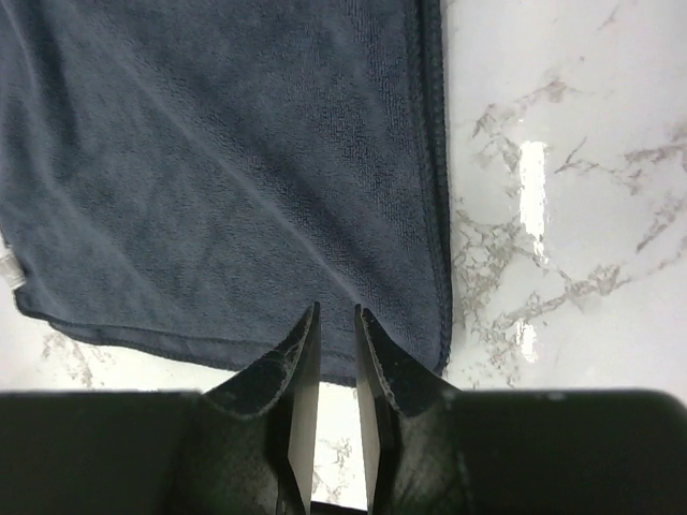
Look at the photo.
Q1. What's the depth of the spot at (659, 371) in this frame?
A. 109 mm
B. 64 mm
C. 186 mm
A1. C

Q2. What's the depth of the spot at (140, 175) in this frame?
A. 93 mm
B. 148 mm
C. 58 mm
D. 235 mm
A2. D

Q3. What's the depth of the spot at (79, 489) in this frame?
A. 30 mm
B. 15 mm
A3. A

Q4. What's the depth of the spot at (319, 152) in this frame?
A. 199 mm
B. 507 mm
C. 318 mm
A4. A

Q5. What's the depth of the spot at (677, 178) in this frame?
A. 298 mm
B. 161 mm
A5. B

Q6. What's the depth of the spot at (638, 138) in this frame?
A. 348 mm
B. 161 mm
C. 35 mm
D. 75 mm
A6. B

